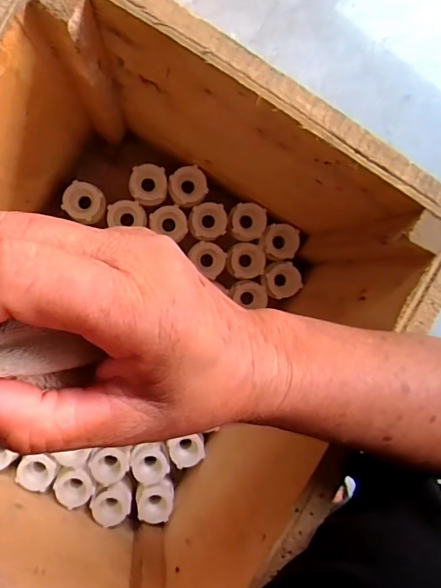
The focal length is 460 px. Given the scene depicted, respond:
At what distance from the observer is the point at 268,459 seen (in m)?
0.346

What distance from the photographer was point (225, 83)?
272 millimetres

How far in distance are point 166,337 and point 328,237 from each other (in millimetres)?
334

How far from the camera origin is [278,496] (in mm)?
304

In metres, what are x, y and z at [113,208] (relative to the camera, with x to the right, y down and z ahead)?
(-0.107, -0.085, 0.459)

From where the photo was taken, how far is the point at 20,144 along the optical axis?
0.337 m

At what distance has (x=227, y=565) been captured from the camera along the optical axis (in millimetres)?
314

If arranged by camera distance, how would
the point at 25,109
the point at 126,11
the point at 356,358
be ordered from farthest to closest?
the point at 25,109
the point at 126,11
the point at 356,358

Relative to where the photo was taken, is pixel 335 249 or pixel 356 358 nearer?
pixel 356 358

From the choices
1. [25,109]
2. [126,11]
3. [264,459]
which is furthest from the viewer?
[264,459]

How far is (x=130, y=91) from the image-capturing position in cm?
37.1

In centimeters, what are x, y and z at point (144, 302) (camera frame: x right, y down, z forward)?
(-2.2, 0.2, 13.2)

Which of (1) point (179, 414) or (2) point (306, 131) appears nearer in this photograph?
(1) point (179, 414)

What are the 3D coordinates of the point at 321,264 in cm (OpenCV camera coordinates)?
(10.0, -2.9, 45.6)

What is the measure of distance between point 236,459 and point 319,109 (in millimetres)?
291

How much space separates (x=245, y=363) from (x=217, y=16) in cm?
48.8

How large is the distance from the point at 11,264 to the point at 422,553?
199mm

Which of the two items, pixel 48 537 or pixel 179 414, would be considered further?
pixel 48 537

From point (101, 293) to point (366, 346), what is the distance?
0.144 metres

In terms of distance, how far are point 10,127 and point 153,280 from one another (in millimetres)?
234

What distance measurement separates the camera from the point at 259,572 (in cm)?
27.8

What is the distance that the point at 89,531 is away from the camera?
1.491ft

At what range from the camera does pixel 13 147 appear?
33.1 cm
